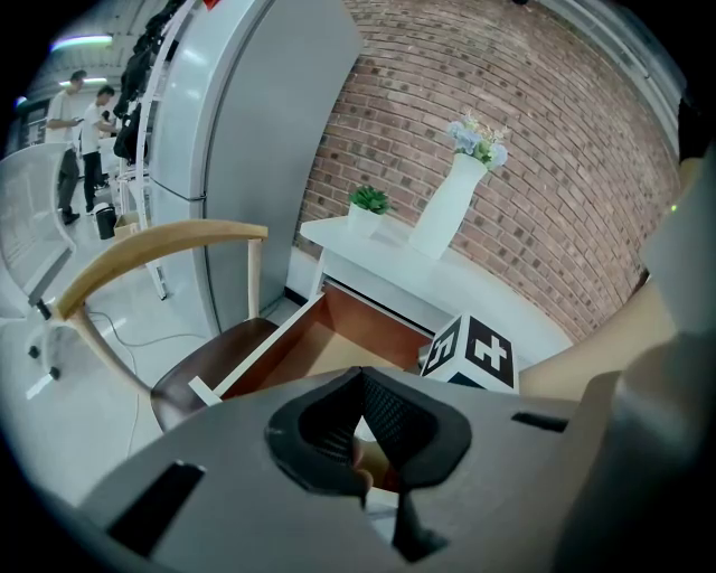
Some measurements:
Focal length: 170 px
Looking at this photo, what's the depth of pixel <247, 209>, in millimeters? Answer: About 511 mm from the camera.
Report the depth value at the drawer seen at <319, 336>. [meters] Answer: 0.392 m or so.
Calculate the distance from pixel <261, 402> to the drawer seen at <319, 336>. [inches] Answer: That's roughly 13.7 in.
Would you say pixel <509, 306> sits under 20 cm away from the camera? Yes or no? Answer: no
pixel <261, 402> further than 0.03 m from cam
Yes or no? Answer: yes
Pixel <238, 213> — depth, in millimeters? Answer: Estimated at 482 mm.
